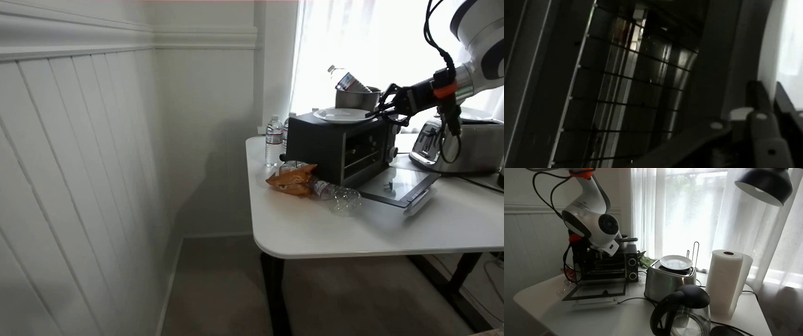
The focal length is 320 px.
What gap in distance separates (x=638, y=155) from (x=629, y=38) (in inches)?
5.66

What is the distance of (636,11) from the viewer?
350 millimetres

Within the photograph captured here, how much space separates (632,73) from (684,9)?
4.01 inches

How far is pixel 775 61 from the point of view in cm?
15.1

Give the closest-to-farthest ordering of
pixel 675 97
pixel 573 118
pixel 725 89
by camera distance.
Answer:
1. pixel 725 89
2. pixel 573 118
3. pixel 675 97

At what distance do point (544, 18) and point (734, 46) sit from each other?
0.520 feet

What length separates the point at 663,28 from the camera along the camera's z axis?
375mm

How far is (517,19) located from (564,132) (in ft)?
0.376

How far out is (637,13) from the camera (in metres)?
0.349

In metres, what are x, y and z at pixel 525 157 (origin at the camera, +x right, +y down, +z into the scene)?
(-0.102, 0.060, 0.288)

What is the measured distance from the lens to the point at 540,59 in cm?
27.2

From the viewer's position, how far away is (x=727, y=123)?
120 mm

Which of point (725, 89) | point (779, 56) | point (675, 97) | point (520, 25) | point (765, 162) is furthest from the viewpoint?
point (675, 97)

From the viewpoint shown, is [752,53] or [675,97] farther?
[675,97]

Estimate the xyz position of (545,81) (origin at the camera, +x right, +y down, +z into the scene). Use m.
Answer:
(-0.089, -0.003, 0.290)

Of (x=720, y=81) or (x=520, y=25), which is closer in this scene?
(x=720, y=81)

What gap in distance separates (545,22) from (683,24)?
0.148m

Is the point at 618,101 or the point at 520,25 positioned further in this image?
the point at 618,101

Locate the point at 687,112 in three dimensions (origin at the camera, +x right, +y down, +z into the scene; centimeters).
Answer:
(2.1, 1.8, 20.1)

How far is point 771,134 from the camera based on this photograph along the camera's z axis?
4.16 inches

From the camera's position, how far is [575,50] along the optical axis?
32.6cm

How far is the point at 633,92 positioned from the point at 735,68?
19.6cm

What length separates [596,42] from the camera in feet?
1.120
